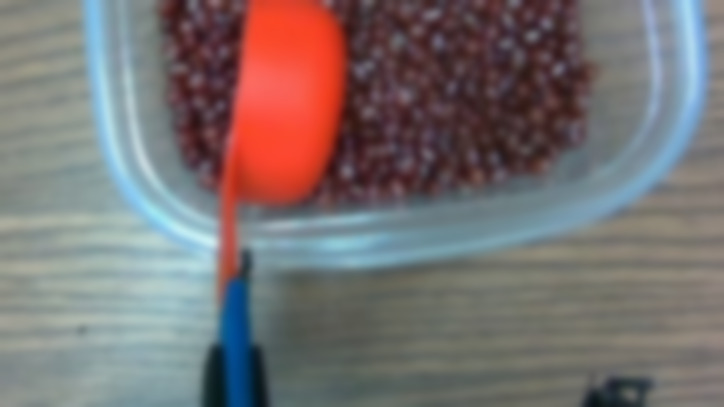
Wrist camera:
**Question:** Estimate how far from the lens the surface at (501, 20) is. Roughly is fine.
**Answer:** 215 millimetres

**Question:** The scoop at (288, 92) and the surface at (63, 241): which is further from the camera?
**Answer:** the surface at (63, 241)

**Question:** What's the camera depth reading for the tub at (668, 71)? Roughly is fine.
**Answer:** 176 millimetres

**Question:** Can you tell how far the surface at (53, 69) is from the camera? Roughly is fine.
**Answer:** 230 millimetres

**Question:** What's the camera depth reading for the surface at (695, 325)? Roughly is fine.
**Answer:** 249 millimetres

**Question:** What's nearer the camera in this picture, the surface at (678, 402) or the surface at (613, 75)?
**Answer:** the surface at (613, 75)

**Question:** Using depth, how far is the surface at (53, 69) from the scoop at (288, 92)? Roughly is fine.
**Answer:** 125 millimetres

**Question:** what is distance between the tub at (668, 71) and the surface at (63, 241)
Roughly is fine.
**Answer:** 206 millimetres

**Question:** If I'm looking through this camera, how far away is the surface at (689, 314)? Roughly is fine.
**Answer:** 249 millimetres

